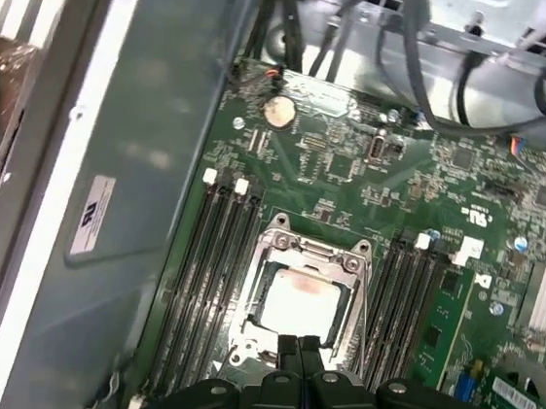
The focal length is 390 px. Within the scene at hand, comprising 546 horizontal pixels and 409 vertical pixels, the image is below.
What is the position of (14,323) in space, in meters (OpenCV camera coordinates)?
(-0.070, 0.032, 0.104)

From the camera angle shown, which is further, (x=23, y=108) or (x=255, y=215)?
(x=23, y=108)

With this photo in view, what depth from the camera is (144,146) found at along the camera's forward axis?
0.169 meters

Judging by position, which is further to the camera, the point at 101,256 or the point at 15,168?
the point at 101,256

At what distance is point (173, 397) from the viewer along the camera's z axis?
0.100 meters

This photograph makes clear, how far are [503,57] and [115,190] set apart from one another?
0.265 meters

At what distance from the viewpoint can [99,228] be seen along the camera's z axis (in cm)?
15.2

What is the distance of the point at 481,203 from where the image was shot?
24.7 cm

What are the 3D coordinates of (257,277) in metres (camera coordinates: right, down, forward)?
(-0.010, 0.047, 0.248)

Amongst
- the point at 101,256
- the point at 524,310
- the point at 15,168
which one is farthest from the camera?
the point at 524,310

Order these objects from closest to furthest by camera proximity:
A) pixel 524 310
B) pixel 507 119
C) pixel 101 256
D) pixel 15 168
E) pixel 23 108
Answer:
pixel 15 168
pixel 101 256
pixel 524 310
pixel 507 119
pixel 23 108

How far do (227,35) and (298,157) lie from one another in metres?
0.086

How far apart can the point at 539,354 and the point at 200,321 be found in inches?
8.57

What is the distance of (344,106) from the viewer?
9.95 inches

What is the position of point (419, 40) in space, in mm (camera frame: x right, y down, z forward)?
(102, -114, 265)

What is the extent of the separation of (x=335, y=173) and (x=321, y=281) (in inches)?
2.74

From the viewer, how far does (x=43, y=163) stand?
0.105 m

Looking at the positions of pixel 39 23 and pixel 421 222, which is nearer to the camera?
pixel 421 222

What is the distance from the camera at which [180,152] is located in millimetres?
219

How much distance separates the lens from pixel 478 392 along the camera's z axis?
226 millimetres

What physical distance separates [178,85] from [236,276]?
4.87 inches

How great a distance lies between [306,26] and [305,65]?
29mm

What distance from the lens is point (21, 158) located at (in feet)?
0.342
